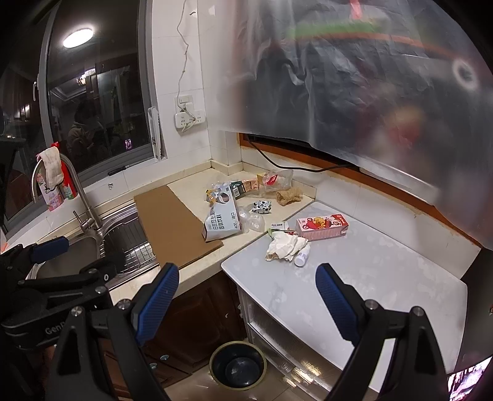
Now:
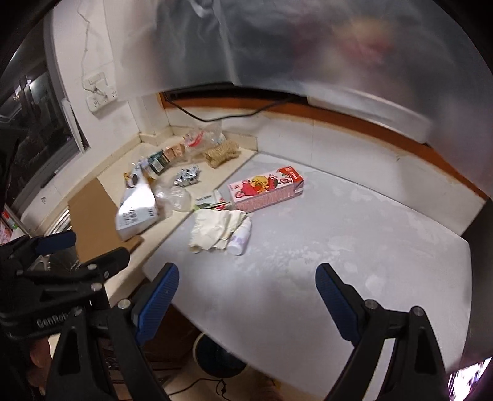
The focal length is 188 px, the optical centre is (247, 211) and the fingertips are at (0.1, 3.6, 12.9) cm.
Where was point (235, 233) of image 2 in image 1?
[300, 251]
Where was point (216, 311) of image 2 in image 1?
[280, 300]
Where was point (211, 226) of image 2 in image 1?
[284, 244]
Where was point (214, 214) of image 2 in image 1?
[287, 236]
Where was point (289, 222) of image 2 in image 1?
[334, 253]
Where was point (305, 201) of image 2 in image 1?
[347, 240]
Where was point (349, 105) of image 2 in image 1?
[386, 177]
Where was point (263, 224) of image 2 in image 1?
[317, 250]
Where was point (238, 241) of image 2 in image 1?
[303, 256]
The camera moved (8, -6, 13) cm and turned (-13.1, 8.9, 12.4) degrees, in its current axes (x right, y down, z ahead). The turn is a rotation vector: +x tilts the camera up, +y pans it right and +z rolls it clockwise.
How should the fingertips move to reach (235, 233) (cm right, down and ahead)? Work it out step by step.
Same point in image 1: (300, 251)
Lens distortion: too large to triangulate
Depth: about 29.2 cm
Right of the camera = (x - centre x) * depth / focal length = (235 - 247) * 29.2 / 188 = -1.9 cm
Down from the camera = (y - centre y) * depth / focal length = (233 - 211) * 29.2 / 188 = 3.4 cm
Offset = (right, down, depth) - fingertips = (-1.9, 3.4, 29.2) - (0.1, 3.6, 12.9) = (-2.0, -0.2, 16.3) cm
If I closed now, would that point be between the fingertips? no
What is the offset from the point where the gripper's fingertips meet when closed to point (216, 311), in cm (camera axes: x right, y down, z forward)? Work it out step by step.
Same point in image 1: (280, 300)
Lens distortion: significant, but it mostly cancels in the depth
With the camera's turn undone = (280, 300) rotated by (13.1, -8.9, -12.4) degrees = (262, 246)
Shift in y = 246 - 311 = -65 px
Pixels from centre = 246 - 211 = 35 px
Depth = (focal length * move down - pixels from centre * move ahead) / shift = (188 * (-6) - 35 * 13) / (-65) = (-1128 - 455) / (-65) = -1583 / (-65) = 24.4 cm
Right of the camera: about -4.5 cm
Down from the camera: about 14.5 cm
Offset = (right, down, depth) - fingertips = (-4.5, 14.5, 24.4) - (0.1, 3.6, 12.9) = (-4.6, 10.9, 11.5) cm
If I closed now, would that point be between the fingertips? no
